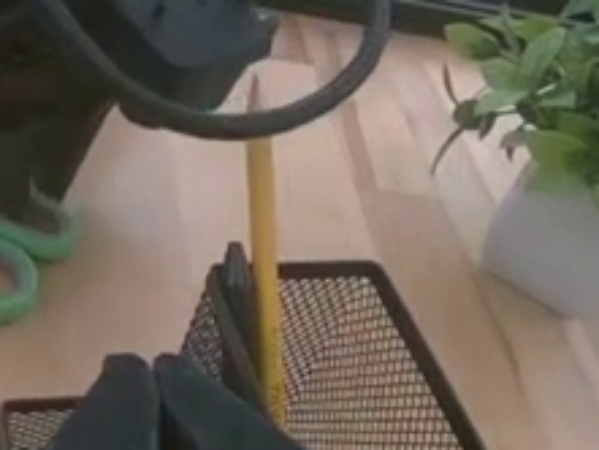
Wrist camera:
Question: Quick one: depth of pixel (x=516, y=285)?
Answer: around 44 centimeters

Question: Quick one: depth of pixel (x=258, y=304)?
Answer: around 23 centimeters

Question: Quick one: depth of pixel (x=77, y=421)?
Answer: around 8 centimeters

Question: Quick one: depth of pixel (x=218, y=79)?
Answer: around 29 centimeters

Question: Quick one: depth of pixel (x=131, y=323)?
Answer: around 34 centimeters

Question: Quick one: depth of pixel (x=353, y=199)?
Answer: around 46 centimeters

